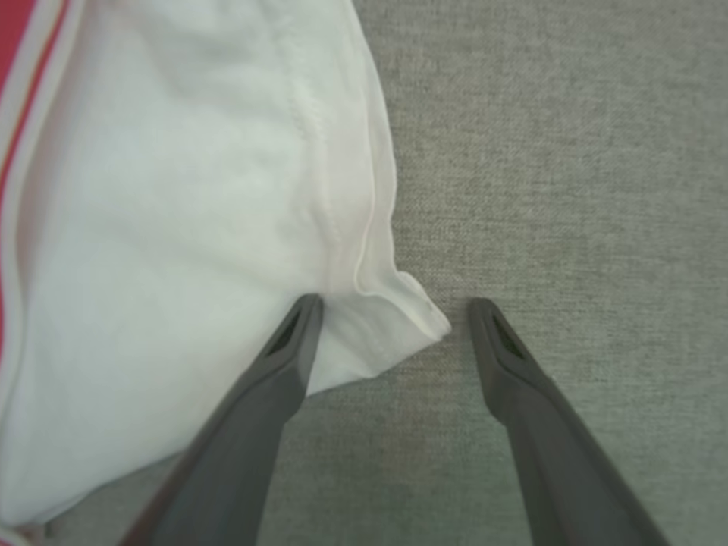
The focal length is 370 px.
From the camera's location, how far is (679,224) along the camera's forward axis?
0.333 feet

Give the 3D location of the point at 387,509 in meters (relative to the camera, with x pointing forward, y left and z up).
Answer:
(0.104, -0.007, -0.066)

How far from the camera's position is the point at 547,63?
0.103 m

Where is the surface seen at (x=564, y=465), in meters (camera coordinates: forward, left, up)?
(0.061, -0.034, -0.033)

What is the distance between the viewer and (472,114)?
103 millimetres

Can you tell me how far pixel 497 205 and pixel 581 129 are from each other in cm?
3.3

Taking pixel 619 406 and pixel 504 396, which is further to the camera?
pixel 619 406

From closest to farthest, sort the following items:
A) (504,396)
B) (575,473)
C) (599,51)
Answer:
(575,473), (504,396), (599,51)

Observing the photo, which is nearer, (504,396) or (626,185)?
(504,396)

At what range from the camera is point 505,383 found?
0.080 metres

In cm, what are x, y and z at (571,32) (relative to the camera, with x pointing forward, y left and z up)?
(10.2, -5.9, 6.9)

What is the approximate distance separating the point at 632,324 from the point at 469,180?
0.203 feet

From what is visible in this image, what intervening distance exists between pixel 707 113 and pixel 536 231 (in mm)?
63

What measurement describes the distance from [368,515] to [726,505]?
107mm

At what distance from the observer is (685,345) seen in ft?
0.333

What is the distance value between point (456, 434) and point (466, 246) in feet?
0.173

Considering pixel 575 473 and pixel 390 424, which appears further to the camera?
pixel 390 424

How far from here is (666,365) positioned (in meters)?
0.102

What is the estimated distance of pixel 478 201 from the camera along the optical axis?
4.05 inches

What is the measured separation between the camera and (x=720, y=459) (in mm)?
101

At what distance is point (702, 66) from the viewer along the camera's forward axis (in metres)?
0.100

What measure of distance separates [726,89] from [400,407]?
134 millimetres

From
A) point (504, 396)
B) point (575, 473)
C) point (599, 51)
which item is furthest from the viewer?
point (599, 51)
